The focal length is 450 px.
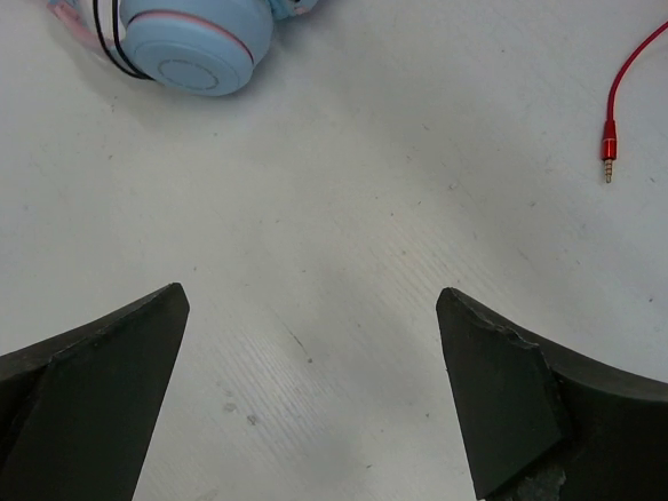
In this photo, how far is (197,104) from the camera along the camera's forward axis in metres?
0.289

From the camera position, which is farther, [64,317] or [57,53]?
[57,53]

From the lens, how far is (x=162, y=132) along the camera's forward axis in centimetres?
28.9

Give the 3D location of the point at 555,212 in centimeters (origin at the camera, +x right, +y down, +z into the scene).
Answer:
(12.8, -2.2, 25.9)

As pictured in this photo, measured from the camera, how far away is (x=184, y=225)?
10.98 inches

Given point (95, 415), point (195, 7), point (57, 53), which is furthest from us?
point (57, 53)

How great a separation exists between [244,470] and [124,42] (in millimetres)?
248

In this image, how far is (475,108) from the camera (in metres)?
0.271

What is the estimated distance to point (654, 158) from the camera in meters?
0.257

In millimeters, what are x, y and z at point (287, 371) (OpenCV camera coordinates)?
(-27, 70, 261)

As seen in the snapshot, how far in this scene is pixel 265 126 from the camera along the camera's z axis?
0.282m

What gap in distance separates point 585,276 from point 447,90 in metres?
0.135

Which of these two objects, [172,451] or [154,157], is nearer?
[172,451]

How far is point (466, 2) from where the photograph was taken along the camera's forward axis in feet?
0.919

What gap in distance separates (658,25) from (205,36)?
0.264 metres

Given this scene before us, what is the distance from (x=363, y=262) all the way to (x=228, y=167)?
0.341 feet

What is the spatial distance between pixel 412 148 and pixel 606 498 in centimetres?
22.8

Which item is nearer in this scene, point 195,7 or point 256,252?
point 195,7

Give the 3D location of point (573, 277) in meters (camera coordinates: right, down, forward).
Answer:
(0.136, 0.015, 0.253)

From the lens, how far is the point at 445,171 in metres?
0.268

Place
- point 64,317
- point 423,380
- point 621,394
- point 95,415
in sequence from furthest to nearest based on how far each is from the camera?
1. point 64,317
2. point 423,380
3. point 95,415
4. point 621,394

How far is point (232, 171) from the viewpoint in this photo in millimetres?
281
